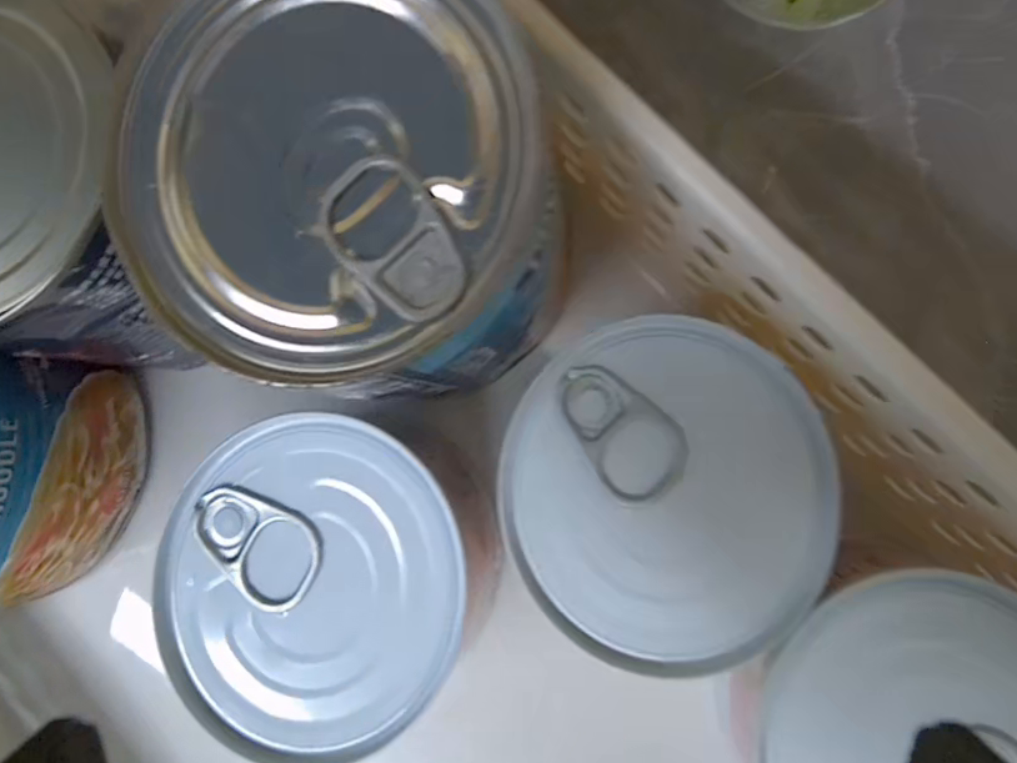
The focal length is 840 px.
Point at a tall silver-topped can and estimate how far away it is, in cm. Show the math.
Position in the image: (334, 222)
Endpoints: (114, 153), (549, 153)
Apparent span = 549 - 114 = 435 px
True span ~ 8.2 cm
Depth = focal length * true span / apparent span = 840 * 8.2 / 435 = 15.8 cm
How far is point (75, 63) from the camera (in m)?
0.165
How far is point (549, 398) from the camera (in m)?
0.193
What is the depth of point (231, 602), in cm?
18.9
